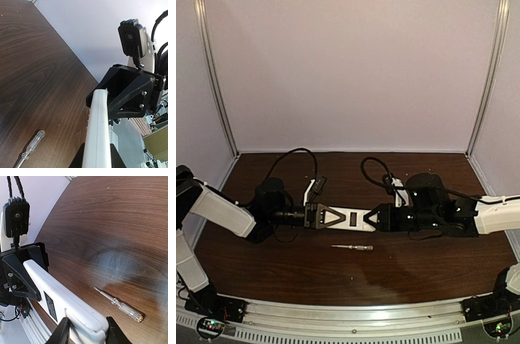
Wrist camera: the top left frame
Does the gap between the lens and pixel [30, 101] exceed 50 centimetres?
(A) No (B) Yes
(A)
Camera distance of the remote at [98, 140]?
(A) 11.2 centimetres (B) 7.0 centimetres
(B)
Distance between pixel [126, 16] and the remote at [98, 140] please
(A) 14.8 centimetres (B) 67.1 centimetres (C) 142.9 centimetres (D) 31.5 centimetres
(B)
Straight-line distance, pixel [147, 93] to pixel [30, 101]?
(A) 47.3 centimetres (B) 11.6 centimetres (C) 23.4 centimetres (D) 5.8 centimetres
(C)
